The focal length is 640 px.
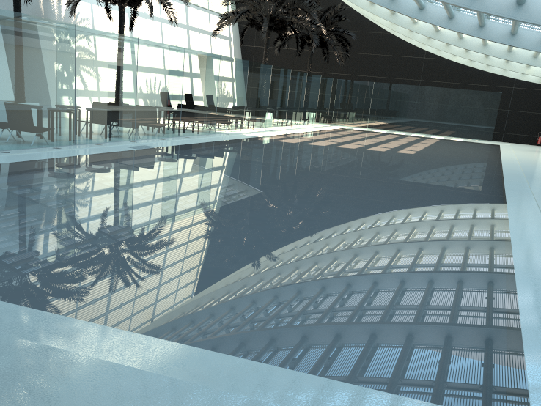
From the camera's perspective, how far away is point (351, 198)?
11.6 meters

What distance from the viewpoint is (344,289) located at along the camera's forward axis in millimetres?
5873

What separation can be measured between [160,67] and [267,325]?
15378 mm

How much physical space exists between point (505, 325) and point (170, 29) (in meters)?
30.9

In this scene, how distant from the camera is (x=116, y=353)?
3.85 metres

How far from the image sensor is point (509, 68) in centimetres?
3232

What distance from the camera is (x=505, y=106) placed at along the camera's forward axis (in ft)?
127

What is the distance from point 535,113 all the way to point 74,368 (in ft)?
127

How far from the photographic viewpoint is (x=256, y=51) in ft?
141

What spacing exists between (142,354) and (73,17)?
24.4m

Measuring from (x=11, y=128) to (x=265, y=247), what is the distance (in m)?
8.25

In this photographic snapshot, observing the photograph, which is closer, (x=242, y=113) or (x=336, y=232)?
(x=336, y=232)

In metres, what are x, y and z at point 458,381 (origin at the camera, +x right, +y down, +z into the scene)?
(1.21, 1.14, 4.05)

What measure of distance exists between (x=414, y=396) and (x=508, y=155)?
2545 cm

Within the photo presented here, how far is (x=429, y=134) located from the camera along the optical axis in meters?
38.9

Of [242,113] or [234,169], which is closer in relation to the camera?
[234,169]

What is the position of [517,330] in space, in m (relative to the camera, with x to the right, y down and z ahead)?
(2.00, 1.03, 5.20)

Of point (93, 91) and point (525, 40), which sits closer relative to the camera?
point (93, 91)

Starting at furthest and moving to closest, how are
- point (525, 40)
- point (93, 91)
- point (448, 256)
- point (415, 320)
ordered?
point (525, 40)
point (93, 91)
point (448, 256)
point (415, 320)

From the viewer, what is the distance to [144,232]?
7309 mm

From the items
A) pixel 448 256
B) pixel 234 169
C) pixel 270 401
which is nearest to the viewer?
pixel 270 401

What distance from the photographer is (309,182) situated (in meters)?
13.2

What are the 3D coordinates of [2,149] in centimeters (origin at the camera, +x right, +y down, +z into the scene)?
(-544, -109, 1303)
